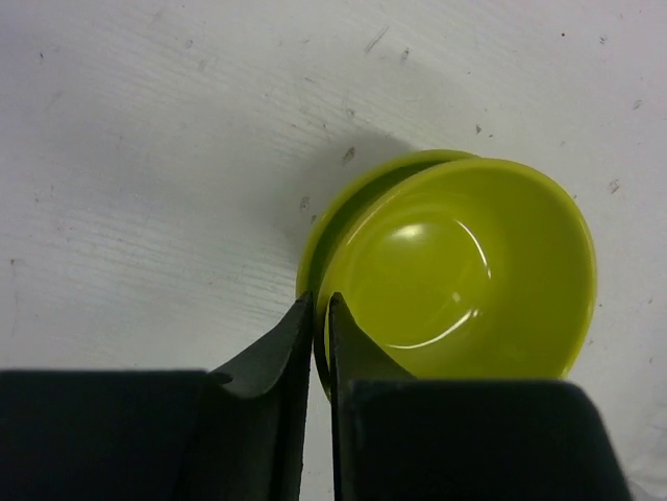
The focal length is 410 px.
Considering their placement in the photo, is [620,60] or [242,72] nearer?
[242,72]

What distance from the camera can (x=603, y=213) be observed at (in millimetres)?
243

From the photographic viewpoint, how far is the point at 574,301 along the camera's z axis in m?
0.159

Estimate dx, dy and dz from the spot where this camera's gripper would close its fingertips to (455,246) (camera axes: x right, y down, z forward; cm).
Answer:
(6.1, -2.8, 3.7)

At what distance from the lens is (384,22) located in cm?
18.9

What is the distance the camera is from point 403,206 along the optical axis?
175mm

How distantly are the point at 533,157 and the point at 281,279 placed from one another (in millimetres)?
153

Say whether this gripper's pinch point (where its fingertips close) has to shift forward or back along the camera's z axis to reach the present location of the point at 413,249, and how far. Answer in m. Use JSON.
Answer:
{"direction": "forward", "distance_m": 0.035}

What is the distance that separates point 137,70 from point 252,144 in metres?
0.057

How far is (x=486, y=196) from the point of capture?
16.4cm

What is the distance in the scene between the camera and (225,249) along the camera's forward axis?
205 millimetres

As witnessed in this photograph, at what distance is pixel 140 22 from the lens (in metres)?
0.170

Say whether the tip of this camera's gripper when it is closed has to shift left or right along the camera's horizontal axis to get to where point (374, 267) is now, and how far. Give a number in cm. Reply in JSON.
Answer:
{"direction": "right", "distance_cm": 2.3}

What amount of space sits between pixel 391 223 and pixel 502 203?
4.6 centimetres

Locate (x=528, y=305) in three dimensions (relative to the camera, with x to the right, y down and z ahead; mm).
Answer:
(82, 22, 175)

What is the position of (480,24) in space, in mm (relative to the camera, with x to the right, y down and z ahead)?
(69, -112, 197)

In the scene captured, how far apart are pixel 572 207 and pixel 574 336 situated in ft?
0.171

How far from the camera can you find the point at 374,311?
184 millimetres

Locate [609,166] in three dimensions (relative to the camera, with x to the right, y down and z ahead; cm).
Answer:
(15.7, -5.1, 23.5)

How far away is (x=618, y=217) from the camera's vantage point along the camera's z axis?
0.246 meters

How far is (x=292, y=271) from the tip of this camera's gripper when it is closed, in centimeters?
7.1

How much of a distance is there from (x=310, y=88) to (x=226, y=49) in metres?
0.040

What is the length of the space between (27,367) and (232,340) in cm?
10.2
